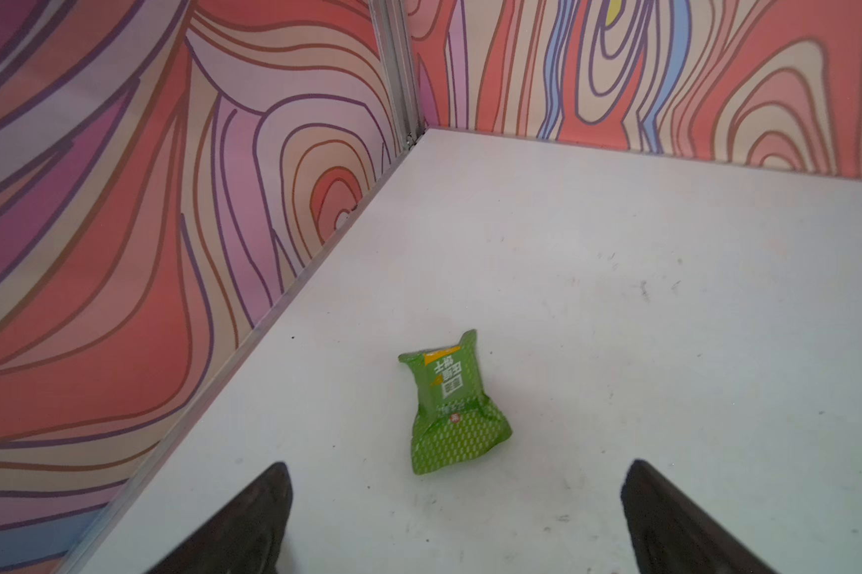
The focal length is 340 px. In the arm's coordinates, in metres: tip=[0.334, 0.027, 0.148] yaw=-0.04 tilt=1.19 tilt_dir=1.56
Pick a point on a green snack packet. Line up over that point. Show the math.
Green snack packet: pixel (460, 424)
Where the gripper would land: (467, 551)
Gap right in the picture ~ -0.003 m
Gap up in the picture ~ 0.065 m
Picture right, in the arm's axes = (cos(yaw), sin(yaw)) = (cos(-0.04), sin(-0.04)) = (0.999, -0.040)
Picture up, in the arm's axes = (-sin(yaw), cos(yaw)) = (0.040, 0.999)
Move = gap right * picture right + gap up * picture up = -0.003 * (0.999, -0.040) + 0.065 * (0.040, 0.999) = (0.000, 0.065) m
New position = tip + move = (0.334, 0.027) + (0.000, 0.065) = (0.334, 0.092) m
Length of the move = sqrt(0.000**2 + 0.065**2) = 0.065 m
Lined up already (within 0.02 m)? 0.065 >= 0.02, so no
